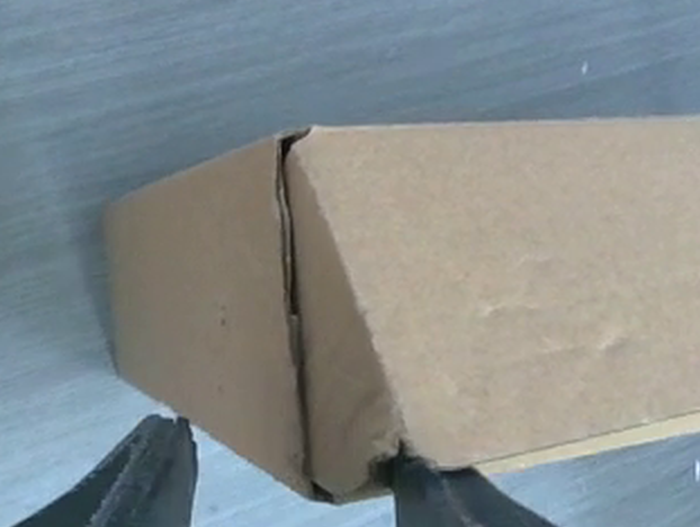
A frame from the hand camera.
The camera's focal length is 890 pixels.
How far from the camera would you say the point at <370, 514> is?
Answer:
The point at <370, 514> sits about 34.6 cm away.
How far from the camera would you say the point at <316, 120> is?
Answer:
The point at <316, 120> sits about 33.9 cm away.
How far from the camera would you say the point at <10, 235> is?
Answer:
The point at <10, 235> sits about 29.3 cm away.
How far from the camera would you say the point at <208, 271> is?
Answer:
The point at <208, 271> sits about 20.2 cm away.
